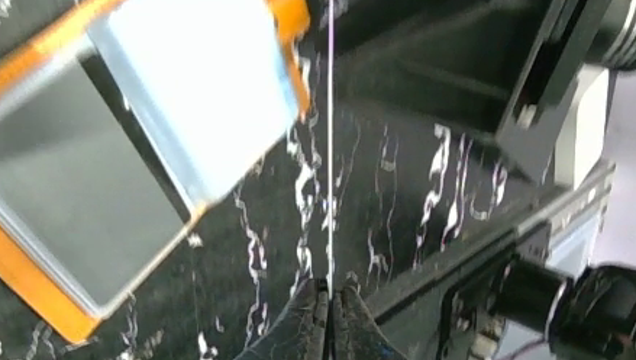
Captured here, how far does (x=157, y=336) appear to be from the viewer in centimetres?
29.2

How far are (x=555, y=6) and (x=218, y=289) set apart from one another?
7.87 inches

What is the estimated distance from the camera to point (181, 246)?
28.9 centimetres

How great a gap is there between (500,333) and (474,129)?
412mm

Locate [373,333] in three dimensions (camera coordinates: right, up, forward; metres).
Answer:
(0.010, -0.026, 0.107)

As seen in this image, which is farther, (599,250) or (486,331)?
(599,250)

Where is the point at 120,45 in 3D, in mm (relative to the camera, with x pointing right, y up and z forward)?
(-69, 47, 226)

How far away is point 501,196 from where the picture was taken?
1.812 ft

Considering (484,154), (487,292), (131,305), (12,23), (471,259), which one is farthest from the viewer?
(487,292)

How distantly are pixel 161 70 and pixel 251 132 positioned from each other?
0.06 metres

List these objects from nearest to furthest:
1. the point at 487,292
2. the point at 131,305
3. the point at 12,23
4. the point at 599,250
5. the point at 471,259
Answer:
the point at 12,23, the point at 131,305, the point at 471,259, the point at 487,292, the point at 599,250

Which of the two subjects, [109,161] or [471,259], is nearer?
[109,161]

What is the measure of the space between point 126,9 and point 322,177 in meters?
0.16

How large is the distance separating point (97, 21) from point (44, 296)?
0.335 ft

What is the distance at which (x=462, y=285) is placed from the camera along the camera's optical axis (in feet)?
1.75

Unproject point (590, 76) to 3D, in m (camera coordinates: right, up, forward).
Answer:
(0.256, 0.097, 0.585)

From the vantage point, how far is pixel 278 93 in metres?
0.29

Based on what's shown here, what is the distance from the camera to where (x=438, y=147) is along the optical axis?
0.44 meters

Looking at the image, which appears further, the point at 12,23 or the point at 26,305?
the point at 26,305

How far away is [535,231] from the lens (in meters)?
0.63

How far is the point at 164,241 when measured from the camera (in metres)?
0.26

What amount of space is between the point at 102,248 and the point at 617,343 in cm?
41.2

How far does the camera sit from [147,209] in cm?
25.2
